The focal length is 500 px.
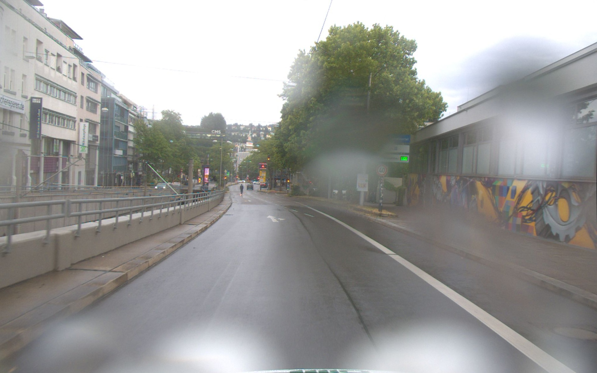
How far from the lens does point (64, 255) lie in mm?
7579

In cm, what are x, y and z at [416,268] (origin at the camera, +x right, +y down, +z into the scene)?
(217, 157, 968)

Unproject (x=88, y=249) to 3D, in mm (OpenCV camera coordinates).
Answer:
(-3760, 1091, 8765)

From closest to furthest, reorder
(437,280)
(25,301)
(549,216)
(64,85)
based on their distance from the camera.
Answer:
(25,301), (437,280), (549,216), (64,85)

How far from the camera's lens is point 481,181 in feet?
80.7

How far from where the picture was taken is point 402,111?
115 feet

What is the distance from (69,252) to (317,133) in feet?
87.9

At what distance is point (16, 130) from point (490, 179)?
42828 mm

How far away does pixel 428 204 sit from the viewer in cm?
3891

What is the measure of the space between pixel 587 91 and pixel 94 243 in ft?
46.1

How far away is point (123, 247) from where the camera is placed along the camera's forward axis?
10.7 meters

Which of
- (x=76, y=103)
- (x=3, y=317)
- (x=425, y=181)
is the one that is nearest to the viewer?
(x=3, y=317)

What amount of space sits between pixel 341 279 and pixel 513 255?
195 inches

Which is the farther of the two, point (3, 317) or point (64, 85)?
point (64, 85)

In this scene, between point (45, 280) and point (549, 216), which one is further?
point (549, 216)

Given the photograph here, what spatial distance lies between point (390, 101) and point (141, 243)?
26487mm

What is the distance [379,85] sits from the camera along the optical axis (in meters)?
34.6

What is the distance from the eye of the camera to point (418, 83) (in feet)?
130

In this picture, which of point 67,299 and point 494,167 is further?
point 494,167

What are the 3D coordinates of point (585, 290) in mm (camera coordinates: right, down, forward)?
(4157, 1500, 7405)

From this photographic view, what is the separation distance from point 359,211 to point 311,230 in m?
13.6

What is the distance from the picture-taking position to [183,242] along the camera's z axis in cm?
1259

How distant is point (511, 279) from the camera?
8741 mm
